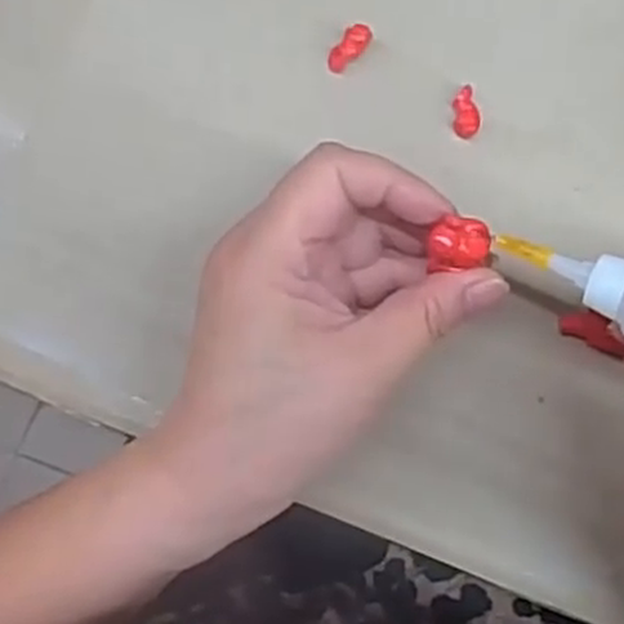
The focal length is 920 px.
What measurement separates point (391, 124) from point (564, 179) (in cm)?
6.7

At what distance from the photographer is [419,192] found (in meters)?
0.27

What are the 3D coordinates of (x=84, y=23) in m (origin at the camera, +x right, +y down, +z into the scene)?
(-0.076, -0.099, 0.327)

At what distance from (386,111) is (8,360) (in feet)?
0.50

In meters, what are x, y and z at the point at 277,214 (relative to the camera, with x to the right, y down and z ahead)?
(-0.009, -0.027, 0.260)

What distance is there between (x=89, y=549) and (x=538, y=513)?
152mm

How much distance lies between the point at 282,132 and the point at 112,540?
14.7 centimetres

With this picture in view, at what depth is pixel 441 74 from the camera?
1.086 feet

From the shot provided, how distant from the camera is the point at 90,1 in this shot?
0.33 meters

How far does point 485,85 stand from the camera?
0.33m

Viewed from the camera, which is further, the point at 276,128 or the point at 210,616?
the point at 210,616

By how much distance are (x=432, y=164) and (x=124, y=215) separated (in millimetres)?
109

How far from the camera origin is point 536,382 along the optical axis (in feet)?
1.06

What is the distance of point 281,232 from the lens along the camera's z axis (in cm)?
26.0

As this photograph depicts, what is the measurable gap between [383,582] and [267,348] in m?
0.20

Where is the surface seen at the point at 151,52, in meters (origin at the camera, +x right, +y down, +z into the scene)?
(-0.055, -0.090, 0.329)

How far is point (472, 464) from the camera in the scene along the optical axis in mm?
325

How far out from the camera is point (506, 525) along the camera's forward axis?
0.33m

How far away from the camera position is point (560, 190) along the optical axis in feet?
1.09
